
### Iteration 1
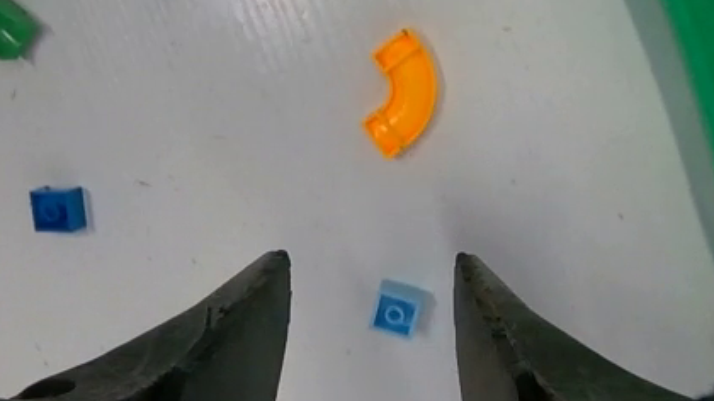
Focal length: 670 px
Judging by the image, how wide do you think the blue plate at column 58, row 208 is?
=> 2.0 centimeters.

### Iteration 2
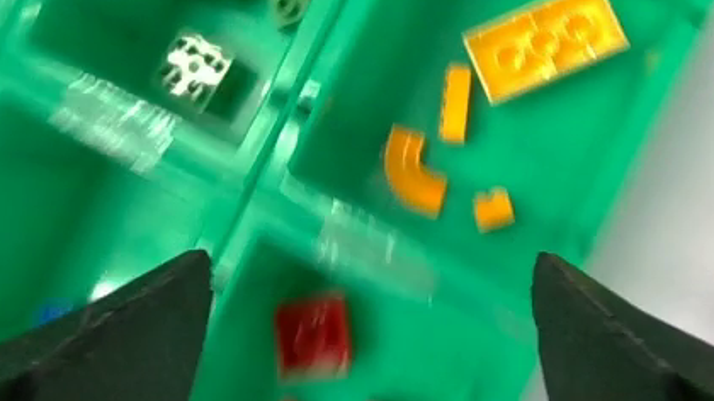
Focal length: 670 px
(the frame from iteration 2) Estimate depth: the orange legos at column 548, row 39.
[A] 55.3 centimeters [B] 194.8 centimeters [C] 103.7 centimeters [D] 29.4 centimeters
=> [D]
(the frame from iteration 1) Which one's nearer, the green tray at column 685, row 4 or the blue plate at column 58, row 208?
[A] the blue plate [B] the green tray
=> [B]
